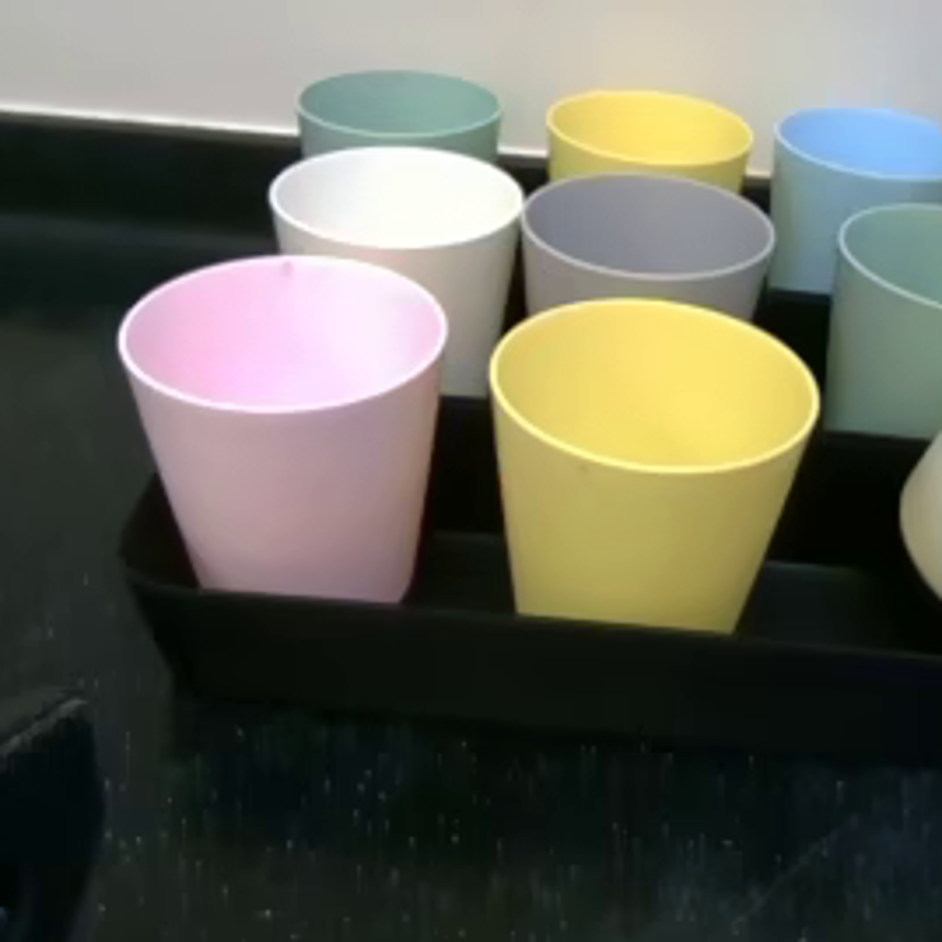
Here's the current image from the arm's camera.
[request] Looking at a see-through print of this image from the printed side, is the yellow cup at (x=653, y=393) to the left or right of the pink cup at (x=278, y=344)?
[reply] right
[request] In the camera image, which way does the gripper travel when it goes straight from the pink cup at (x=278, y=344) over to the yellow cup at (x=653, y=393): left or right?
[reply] right
